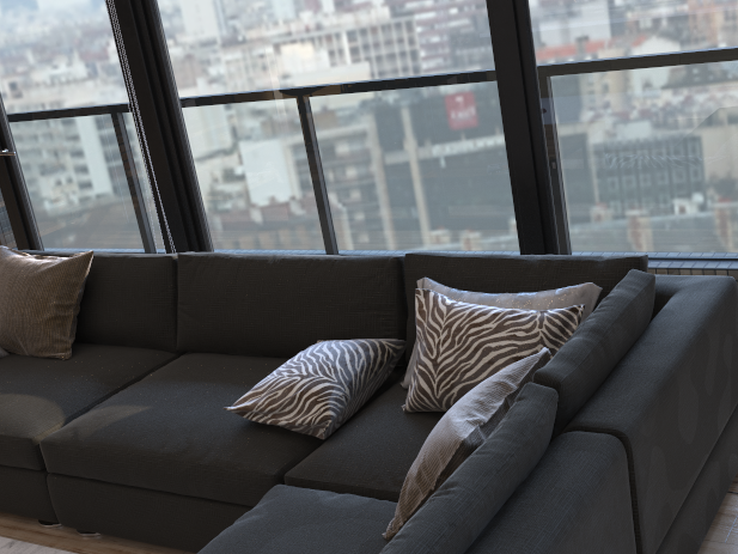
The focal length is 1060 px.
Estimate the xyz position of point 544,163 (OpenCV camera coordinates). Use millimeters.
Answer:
(591, -382, 3550)

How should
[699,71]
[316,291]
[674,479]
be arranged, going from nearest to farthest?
1. [674,479]
2. [699,71]
3. [316,291]

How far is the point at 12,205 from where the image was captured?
198 inches

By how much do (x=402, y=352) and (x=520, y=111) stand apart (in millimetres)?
900

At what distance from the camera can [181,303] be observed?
3846 millimetres

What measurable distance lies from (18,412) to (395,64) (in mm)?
1744

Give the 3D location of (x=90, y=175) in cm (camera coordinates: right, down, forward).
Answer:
(-123, -45, 473)

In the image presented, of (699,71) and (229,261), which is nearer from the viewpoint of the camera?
(699,71)

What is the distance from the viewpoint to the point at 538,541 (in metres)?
1.91

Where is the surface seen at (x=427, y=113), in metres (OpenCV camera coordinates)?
(0.21, -0.58, 3.73)

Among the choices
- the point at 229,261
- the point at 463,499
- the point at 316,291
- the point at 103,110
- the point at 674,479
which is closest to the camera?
the point at 463,499

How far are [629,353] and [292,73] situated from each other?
190cm

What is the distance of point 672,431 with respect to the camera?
8.15 feet

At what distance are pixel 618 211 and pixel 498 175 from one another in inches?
17.5

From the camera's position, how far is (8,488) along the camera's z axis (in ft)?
11.6

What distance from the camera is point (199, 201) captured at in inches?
175

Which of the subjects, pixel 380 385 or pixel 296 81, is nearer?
pixel 380 385

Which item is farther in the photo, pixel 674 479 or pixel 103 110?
pixel 103 110

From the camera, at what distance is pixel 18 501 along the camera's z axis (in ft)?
11.6

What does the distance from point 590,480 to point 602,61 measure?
1.68m

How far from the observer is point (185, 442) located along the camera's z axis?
3109 mm

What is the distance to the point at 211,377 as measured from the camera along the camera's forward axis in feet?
11.6

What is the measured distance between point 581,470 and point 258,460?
110cm
